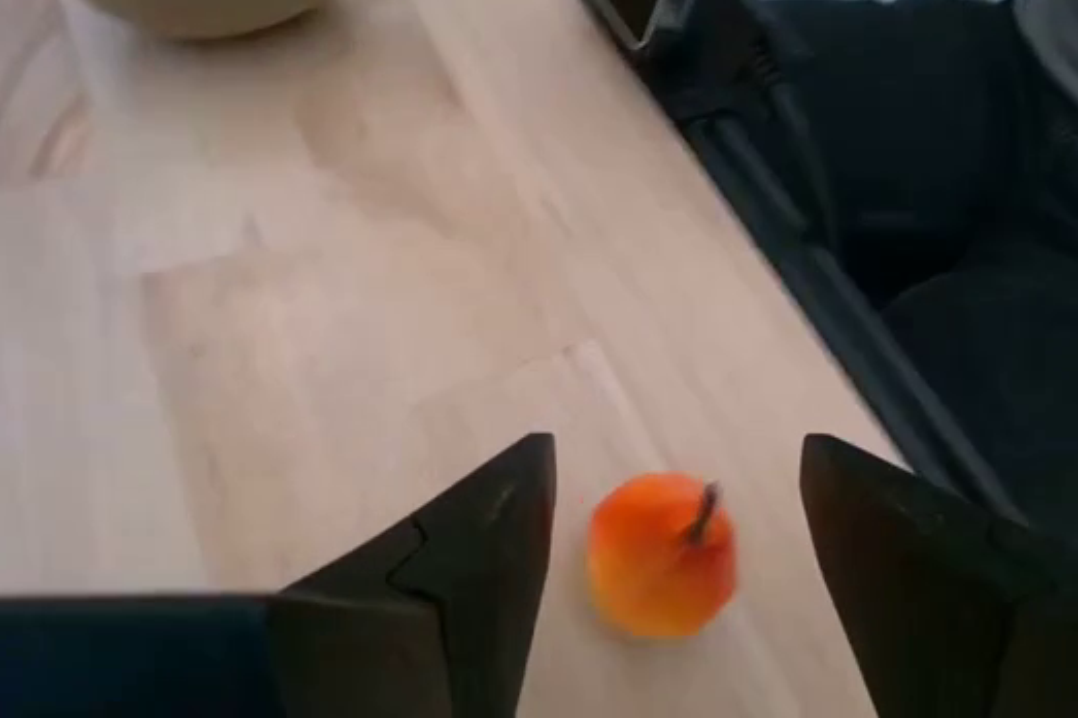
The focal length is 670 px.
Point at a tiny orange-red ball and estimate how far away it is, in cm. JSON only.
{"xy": [662, 558], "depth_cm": 11.9}
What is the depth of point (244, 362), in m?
0.144
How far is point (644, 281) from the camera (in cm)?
17.5
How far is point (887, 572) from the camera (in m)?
0.079
